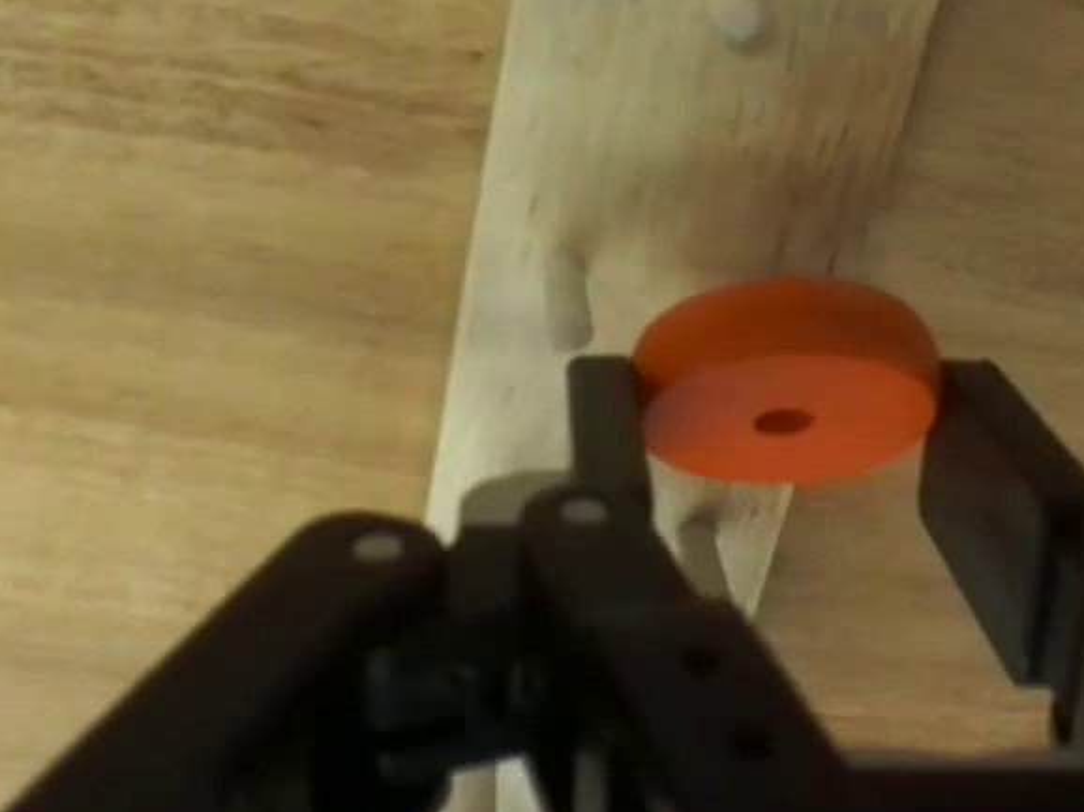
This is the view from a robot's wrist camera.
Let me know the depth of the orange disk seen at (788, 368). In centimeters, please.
16 cm.

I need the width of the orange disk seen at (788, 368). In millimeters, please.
34 mm.

